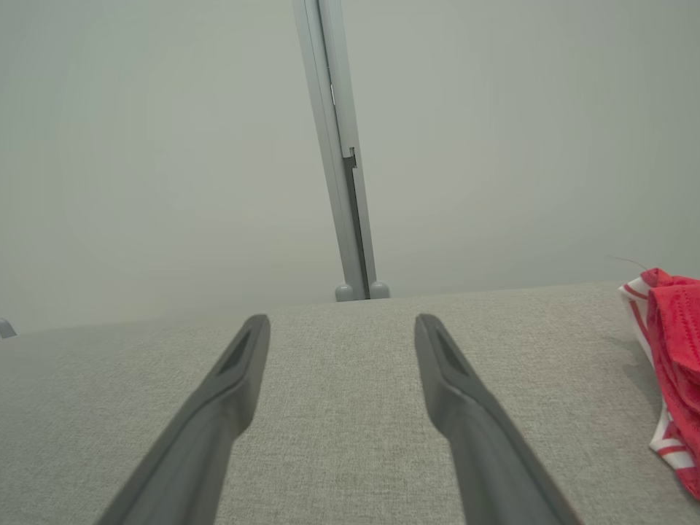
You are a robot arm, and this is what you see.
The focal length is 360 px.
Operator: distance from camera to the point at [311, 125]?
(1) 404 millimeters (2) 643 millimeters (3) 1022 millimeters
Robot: 2
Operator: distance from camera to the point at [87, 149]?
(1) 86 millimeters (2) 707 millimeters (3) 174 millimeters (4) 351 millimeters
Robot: 2
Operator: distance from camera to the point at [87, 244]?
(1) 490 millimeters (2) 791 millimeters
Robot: 2
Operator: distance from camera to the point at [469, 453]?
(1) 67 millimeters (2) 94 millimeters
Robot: 1
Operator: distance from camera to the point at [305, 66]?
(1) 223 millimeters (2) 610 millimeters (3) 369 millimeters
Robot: 2
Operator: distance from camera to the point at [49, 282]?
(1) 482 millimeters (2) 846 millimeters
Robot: 2
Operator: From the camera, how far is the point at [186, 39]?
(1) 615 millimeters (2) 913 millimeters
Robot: 1
